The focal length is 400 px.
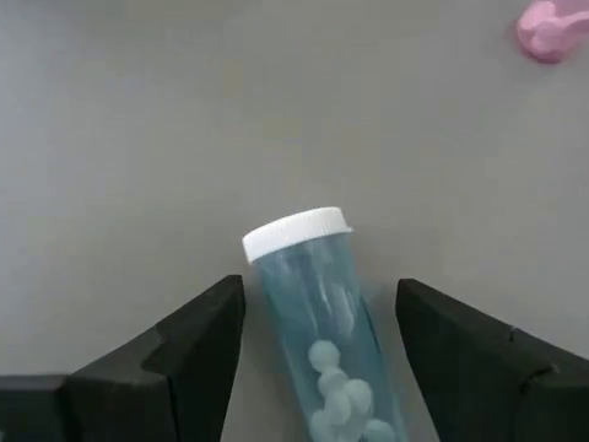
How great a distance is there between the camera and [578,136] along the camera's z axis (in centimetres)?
13.4

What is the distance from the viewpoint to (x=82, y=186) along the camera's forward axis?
11.4 centimetres

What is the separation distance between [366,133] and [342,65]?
0.081 feet

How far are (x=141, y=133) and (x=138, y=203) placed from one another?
0.02 meters

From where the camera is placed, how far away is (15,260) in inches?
4.21

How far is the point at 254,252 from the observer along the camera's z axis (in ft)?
0.33

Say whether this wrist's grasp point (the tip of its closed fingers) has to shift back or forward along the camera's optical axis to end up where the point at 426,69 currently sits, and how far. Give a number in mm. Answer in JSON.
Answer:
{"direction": "forward", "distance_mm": 24}

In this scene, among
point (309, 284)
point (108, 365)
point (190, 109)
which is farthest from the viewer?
point (190, 109)

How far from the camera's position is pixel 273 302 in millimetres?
102

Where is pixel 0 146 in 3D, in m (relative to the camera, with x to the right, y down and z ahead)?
(-0.087, -0.022, 0.114)

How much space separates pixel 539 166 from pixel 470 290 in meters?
0.05

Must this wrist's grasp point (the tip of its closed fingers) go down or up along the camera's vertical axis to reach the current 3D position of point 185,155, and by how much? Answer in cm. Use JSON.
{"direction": "up", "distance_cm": 4.0}

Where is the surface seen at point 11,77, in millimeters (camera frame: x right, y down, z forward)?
(-87, -44, 119)

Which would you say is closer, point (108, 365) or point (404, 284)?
point (108, 365)

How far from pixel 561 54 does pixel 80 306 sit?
0.562 ft

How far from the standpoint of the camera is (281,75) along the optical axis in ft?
0.42

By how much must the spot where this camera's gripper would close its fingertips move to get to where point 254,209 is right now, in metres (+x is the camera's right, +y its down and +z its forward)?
(-0.019, -0.023, 0.007)

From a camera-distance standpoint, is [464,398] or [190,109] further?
[190,109]

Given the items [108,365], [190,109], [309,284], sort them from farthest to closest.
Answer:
[190,109], [309,284], [108,365]

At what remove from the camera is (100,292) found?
0.352 ft

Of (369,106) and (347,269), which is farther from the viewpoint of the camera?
(369,106)

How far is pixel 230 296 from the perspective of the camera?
0.09 m

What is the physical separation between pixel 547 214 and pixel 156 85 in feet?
0.42

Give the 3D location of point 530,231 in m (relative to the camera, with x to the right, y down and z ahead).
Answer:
(0.073, 0.003, 0.124)

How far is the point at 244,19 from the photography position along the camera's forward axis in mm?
132

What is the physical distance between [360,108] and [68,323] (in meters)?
0.11

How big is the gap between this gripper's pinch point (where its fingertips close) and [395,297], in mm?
21
